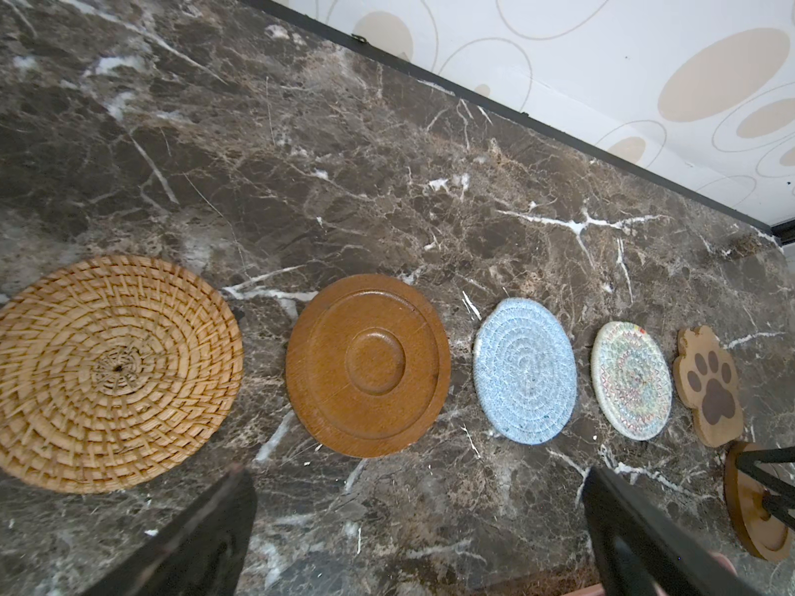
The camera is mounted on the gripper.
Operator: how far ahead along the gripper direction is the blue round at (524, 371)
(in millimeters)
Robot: About 154 mm.
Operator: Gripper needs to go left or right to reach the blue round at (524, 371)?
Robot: Right.
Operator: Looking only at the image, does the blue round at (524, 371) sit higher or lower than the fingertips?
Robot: Higher.
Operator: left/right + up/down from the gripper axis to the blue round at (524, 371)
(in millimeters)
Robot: 86 mm right and 83 mm down.
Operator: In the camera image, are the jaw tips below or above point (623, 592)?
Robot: Above.
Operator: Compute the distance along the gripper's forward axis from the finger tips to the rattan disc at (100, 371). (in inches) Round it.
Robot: About 3 in.
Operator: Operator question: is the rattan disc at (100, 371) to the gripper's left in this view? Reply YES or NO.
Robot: YES.
